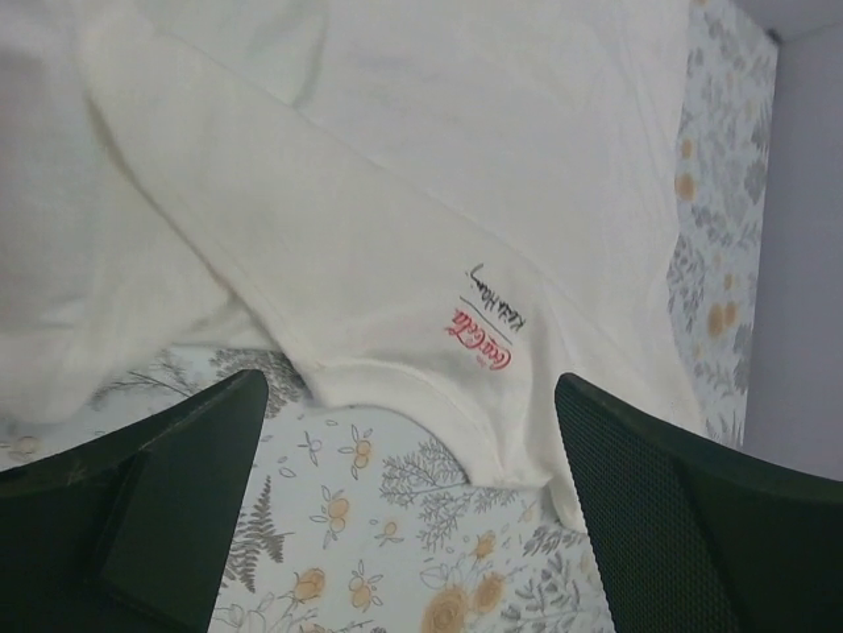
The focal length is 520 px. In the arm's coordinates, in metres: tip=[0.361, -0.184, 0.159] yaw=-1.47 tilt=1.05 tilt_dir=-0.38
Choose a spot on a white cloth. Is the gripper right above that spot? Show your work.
White cloth: at (426, 187)
Going straight down, the gripper lands at: (235, 357)
Offset right in the image ≈ 0.117 m
Offset up in the image ≈ 0.102 m
Image right, in the arm's axes = (cos(yaw), sin(yaw)) = (cos(-1.47), sin(-1.47)) = (0.101, -0.995)
Image up, in the arm's axes = (-sin(yaw), cos(yaw)) = (0.995, 0.101)
Move = offset right * image right + offset up * image up = 0.117 * (0.101, -0.995) + 0.102 * (0.995, 0.101) = (0.113, -0.106) m
New position = tip + move = (0.361, -0.184) + (0.113, -0.106) = (0.474, -0.290) m
Length of the move = sqrt(0.113^2 + (-0.106)^2) = 0.155 m
Lined up (within 0.02 m)? 0.155 >= 0.02, so no
